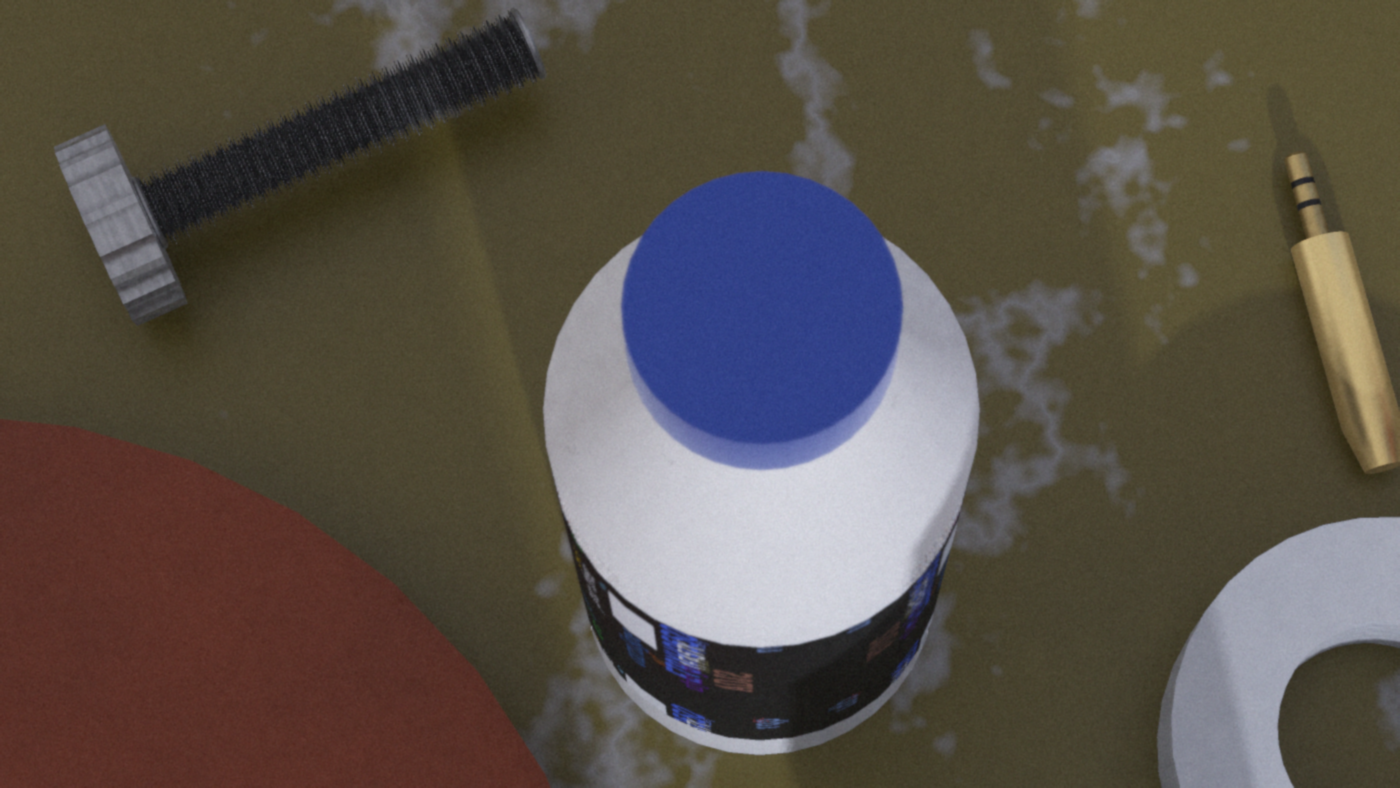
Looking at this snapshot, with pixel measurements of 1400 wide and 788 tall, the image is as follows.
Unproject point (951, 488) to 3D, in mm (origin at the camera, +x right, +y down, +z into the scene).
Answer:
(29, 11, 439)

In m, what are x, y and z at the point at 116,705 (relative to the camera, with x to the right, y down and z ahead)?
(-0.084, 0.045, 0.541)

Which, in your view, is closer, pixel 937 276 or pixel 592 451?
pixel 592 451

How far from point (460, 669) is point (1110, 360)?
0.108 meters

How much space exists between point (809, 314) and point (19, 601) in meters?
0.184

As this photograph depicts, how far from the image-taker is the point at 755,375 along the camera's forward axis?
0.397 metres

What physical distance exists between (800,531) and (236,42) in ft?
0.600

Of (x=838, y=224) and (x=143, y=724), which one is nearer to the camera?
(x=838, y=224)

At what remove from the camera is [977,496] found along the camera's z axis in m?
0.554

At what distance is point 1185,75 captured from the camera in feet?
1.865

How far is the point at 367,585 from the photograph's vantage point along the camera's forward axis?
0.533 metres

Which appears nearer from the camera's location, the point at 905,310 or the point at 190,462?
the point at 905,310

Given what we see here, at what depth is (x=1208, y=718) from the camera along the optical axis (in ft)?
1.728

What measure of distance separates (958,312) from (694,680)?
0.096 meters

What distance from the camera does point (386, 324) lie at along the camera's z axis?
1.842 feet

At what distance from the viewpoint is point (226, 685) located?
538mm

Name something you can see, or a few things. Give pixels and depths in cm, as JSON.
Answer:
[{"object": "bottle", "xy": [761, 461], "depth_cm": 40.3}, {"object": "plug", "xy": [1344, 329], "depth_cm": 55.0}]

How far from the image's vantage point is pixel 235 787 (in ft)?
1.767
